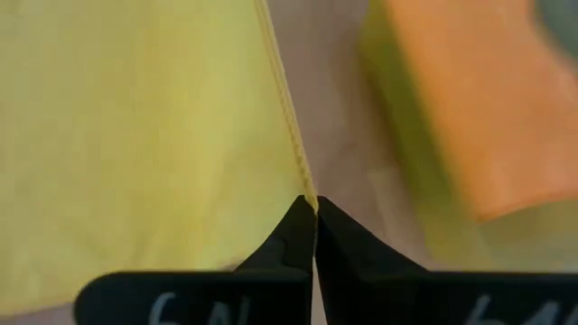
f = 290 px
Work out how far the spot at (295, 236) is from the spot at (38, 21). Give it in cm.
30.4 cm
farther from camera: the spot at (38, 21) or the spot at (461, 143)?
the spot at (38, 21)
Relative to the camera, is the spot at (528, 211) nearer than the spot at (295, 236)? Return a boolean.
false
